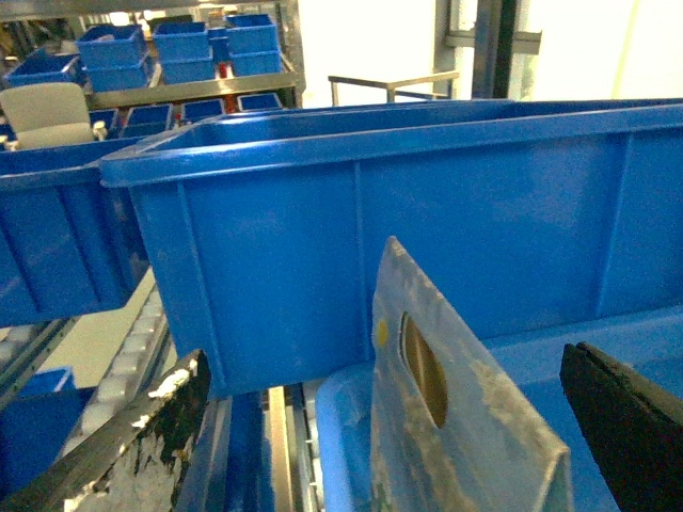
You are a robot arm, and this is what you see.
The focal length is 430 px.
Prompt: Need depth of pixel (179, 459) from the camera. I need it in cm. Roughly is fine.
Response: About 9 centimetres

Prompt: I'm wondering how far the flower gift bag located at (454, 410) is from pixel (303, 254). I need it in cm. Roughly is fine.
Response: About 18 centimetres

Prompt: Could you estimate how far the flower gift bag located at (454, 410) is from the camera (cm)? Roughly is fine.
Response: About 11 centimetres

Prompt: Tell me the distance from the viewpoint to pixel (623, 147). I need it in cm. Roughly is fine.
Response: About 29 centimetres

